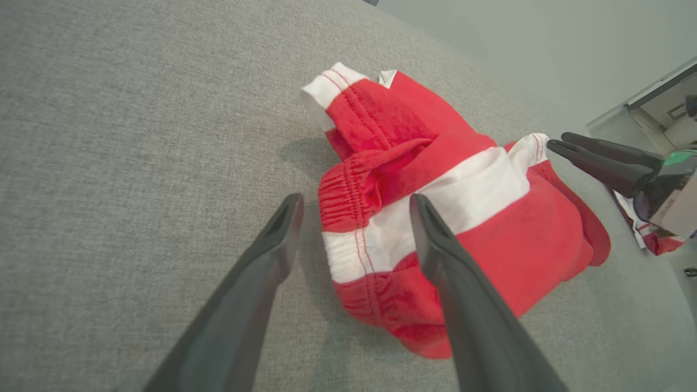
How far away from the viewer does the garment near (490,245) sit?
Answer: Around 12.1 cm.
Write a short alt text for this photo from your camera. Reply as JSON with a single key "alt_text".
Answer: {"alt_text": "A crumpled red and white garment on a grey fabric surface, with dark gripper fingers reaching in from the bottom and the right."}
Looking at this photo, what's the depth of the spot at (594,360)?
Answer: Around 21.3 cm.
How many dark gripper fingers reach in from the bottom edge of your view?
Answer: Two fingers
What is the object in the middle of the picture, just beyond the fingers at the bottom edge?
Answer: It is a crumpled piece of red and white clothing.
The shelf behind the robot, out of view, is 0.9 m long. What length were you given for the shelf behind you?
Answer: The shelf behind me was given as 0.9 m long.
